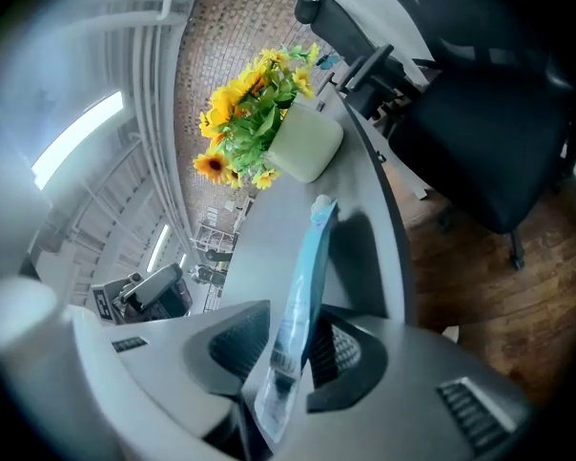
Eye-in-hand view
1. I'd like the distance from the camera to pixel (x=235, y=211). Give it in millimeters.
3509
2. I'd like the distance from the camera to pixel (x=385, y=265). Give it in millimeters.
72
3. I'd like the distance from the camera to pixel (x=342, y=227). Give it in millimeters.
118
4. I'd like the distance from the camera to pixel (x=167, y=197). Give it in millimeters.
2686
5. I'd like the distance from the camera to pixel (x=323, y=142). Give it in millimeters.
150
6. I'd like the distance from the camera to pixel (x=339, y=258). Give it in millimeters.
111
